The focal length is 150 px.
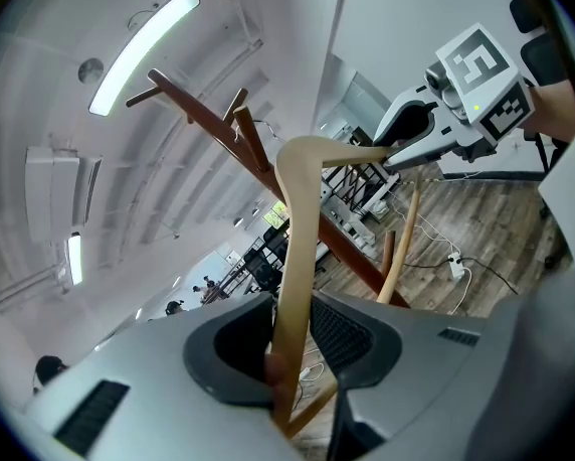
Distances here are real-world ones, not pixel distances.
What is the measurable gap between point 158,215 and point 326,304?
15.104ft

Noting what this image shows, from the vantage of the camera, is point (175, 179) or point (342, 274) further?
point (175, 179)

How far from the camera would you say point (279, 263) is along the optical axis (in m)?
2.875

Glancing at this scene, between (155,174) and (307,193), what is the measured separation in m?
3.213

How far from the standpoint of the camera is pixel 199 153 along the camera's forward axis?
2.940 metres

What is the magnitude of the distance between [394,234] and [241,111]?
0.994 feet

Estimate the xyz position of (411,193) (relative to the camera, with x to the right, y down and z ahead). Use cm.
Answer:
(194.3, -54.7, 194.4)

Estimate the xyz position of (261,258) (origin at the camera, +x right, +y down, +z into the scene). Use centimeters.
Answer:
(-48.6, 53.0, 285.2)

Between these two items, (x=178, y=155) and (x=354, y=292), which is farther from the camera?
(x=178, y=155)

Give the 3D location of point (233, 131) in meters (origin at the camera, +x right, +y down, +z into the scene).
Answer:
(-0.088, -0.161, 0.211)

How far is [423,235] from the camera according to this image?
4.293ft

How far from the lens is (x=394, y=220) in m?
1.913

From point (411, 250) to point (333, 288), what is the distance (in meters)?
1.129

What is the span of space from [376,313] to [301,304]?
2.11 inches

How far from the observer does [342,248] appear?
229 mm

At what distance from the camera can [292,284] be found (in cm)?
10.8

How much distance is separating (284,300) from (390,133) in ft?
0.790

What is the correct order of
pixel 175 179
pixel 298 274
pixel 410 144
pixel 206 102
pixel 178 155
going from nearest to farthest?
pixel 298 274
pixel 410 144
pixel 206 102
pixel 178 155
pixel 175 179

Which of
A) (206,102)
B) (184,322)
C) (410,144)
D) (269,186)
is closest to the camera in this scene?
(184,322)

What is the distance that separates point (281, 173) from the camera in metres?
0.129

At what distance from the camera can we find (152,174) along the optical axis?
2026mm

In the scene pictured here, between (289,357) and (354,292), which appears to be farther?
(354,292)

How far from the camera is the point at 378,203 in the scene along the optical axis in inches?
91.57
